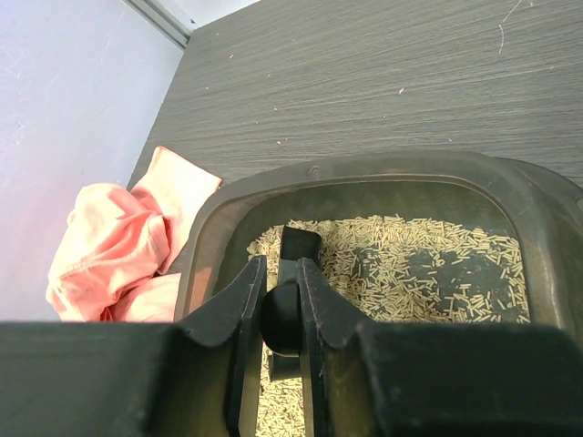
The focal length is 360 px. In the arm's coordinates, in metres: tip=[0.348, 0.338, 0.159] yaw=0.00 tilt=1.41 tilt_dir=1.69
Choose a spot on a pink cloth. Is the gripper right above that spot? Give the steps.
Pink cloth: at (124, 237)
Going straight down, the gripper lands at: (405, 324)
Gap right in the image ≈ -0.313 m
Gap up in the image ≈ 0.139 m
Image right, in the arm's axes = (cos(yaw), sin(yaw)) = (cos(0.00), sin(0.00)) = (1.000, 0.000)
Image up, in the arm's axes = (-sin(yaw), cos(yaw)) = (0.000, 1.000)
Move = gap right × image right + gap up × image up = -0.313 × (1.000, 0.000) + 0.139 × (0.000, 1.000) = (-0.313, 0.139) m
New position = tip + move = (0.348, 0.338) + (-0.313, 0.139) = (0.035, 0.477) m
Length of the move = √((-0.313)² + 0.139²) = 0.342 m
Lined up (within 0.02 m)? 0.342 ≥ 0.02, so no
